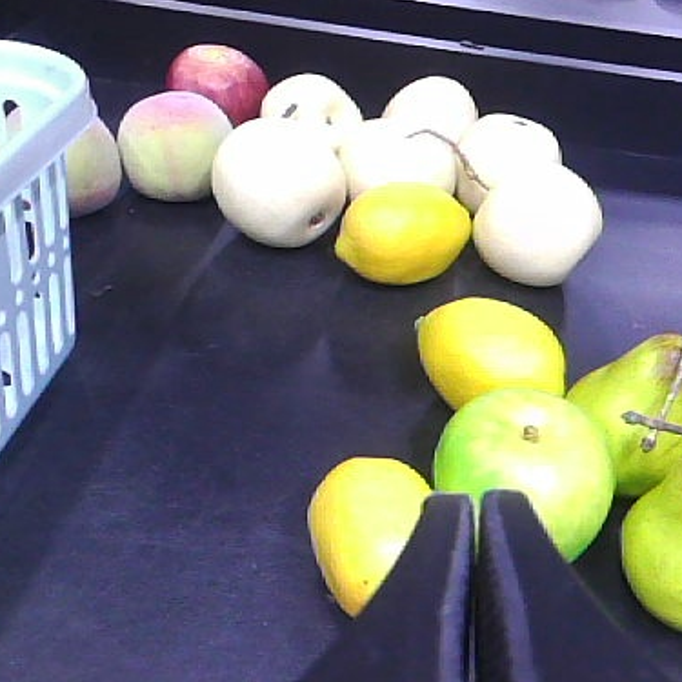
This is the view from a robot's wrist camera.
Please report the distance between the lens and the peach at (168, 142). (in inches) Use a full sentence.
In camera coordinates, the peach at (168, 142) has a depth of 23.8 in.
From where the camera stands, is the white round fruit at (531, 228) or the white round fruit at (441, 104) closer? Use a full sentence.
Of the white round fruit at (441, 104) and the white round fruit at (531, 228), the one nearer the lens is the white round fruit at (531, 228).
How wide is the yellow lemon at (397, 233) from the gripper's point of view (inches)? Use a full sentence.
The breadth of the yellow lemon at (397, 233) is about 3.3 in.
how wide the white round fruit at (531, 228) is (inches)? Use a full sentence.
The white round fruit at (531, 228) has a width of 3.0 in.
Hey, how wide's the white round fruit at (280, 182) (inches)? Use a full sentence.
The span of the white round fruit at (280, 182) from edge to edge is 3.3 in.
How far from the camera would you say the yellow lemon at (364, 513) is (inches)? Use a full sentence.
The camera sees the yellow lemon at (364, 513) at a depth of 14.2 in.
